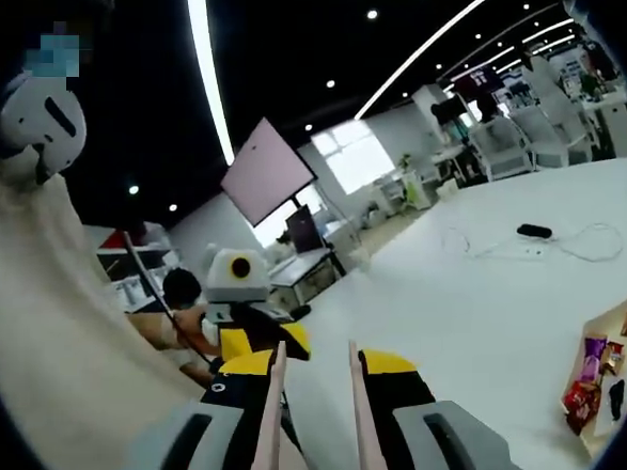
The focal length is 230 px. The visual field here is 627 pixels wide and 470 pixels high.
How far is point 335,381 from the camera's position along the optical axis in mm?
390

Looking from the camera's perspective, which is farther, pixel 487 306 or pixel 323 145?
pixel 323 145

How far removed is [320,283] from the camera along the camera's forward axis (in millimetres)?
2657

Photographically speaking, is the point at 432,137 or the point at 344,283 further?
the point at 432,137

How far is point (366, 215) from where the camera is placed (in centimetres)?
517.0

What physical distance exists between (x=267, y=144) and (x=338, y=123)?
4.995 metres

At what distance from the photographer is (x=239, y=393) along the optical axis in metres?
0.062

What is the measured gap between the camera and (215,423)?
0.044 metres

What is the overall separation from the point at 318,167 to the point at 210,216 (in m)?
2.670

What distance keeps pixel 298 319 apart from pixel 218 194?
4397 millimetres

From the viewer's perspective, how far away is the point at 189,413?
0.148ft

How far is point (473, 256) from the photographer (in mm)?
482

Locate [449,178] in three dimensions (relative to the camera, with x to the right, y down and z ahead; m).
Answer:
(2.228, -0.956, 3.180)

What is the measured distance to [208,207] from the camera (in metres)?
4.508

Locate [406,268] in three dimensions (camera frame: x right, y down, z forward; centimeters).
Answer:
(29.6, 10.5, 67.2)

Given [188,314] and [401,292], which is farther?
[401,292]

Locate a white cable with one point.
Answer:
(584,259)

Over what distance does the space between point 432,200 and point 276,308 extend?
13.346ft
